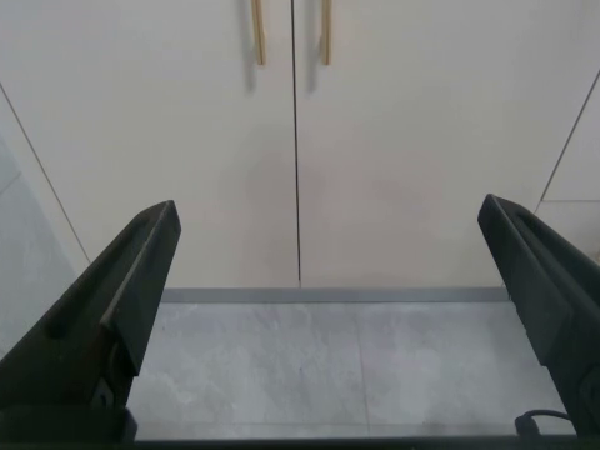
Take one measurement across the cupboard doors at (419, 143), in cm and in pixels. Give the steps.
Physical span ~ 40.4 cm
Edges: (299, 143), (565, 143)
Apparent span = 565 - 299 = 266 px
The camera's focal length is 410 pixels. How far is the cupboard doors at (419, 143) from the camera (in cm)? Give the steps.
Distance from the camera = focal length * physical span / apparent span = 410 * 40.4 / 266 = 62.3 cm
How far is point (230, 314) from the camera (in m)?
0.946
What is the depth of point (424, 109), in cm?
57.7
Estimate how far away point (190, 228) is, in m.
0.733
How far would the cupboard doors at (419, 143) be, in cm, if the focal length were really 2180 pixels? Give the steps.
Distance from the camera = focal length * physical span / apparent span = 2180 * 40.4 / 266 = 331.1 cm
